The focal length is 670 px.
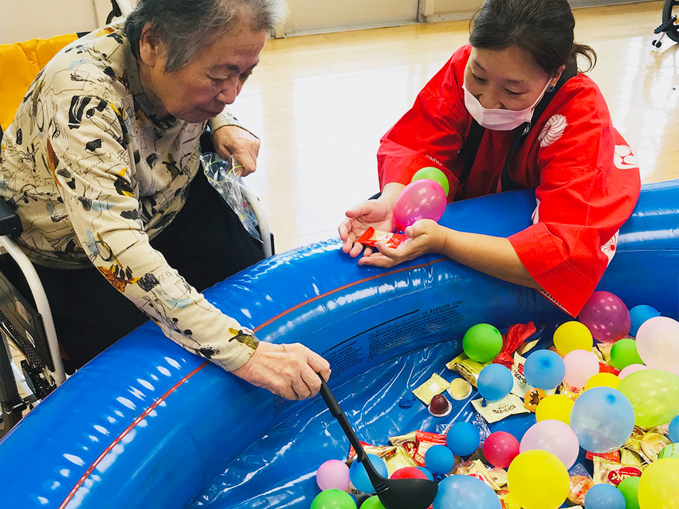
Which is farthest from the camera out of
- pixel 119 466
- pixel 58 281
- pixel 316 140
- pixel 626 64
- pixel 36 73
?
pixel 626 64

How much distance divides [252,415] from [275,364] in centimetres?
21

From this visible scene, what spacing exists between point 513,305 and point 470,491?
1.98 feet

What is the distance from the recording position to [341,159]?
3258mm

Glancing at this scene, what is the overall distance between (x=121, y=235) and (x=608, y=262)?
111 centimetres

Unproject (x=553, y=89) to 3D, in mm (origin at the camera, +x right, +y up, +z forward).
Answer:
(490, 379, 1526)

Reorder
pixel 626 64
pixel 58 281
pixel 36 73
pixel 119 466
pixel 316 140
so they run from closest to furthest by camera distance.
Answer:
1. pixel 119 466
2. pixel 58 281
3. pixel 36 73
4. pixel 316 140
5. pixel 626 64

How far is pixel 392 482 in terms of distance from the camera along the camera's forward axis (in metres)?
1.28

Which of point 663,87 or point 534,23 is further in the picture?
point 663,87

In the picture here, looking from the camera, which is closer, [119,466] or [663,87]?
[119,466]

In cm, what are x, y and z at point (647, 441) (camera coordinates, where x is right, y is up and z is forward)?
(69, -42, 149)

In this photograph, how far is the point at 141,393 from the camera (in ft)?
4.23

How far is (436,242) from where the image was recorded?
1.61m

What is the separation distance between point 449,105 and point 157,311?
953 millimetres

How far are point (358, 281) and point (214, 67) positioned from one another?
621 millimetres

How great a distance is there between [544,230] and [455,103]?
1.43 feet

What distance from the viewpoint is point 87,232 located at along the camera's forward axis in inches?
46.8

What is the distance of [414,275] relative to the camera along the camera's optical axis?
1.66 meters

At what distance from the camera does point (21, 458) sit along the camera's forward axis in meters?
1.16

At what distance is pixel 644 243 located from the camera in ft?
5.73

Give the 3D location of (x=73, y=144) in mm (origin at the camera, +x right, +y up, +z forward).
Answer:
(-479, 199, 1198)

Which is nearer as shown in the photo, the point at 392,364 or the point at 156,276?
the point at 156,276

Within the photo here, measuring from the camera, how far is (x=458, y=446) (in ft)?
4.79
